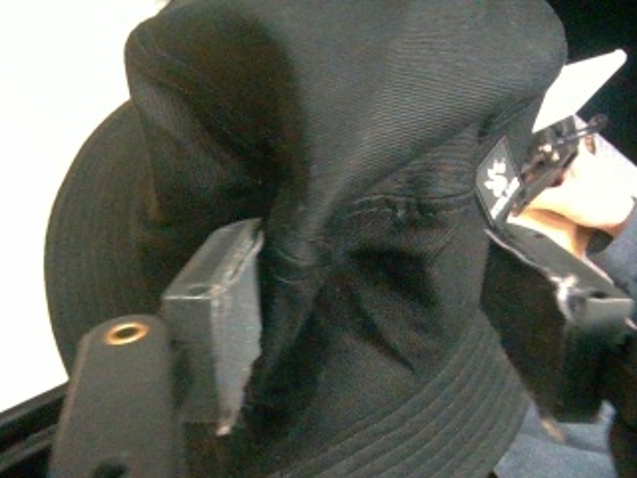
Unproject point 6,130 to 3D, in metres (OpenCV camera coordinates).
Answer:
(-0.545, -0.190, 0.776)

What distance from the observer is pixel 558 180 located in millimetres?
449

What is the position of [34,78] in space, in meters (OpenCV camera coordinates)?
(-0.529, -0.300, 0.824)

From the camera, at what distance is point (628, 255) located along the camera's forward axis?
0.436 m

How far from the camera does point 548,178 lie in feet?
1.369

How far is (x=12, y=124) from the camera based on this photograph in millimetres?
782

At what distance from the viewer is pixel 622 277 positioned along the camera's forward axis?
0.449m

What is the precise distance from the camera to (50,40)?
86.1 cm

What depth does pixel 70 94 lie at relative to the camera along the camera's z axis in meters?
0.828

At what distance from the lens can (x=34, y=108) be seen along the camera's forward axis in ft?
2.632

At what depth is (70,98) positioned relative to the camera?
32.46 inches
